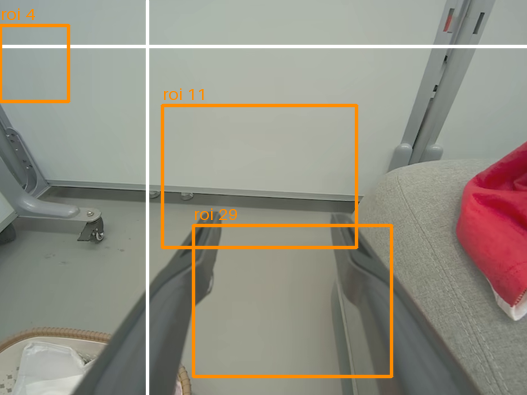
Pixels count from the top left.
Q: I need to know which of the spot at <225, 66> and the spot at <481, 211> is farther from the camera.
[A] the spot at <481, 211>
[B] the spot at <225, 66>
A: [B]
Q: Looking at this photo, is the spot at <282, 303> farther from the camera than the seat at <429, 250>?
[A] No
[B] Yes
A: [B]
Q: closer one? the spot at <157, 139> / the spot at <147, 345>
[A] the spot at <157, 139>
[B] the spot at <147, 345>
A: [B]
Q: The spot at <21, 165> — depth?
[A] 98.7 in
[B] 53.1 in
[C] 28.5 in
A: [C]
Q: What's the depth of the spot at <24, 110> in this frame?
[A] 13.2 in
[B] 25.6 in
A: [B]
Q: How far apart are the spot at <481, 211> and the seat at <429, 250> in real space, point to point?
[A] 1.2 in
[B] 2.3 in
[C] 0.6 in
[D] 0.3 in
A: [B]
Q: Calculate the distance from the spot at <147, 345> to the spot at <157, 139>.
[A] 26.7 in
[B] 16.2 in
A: [A]
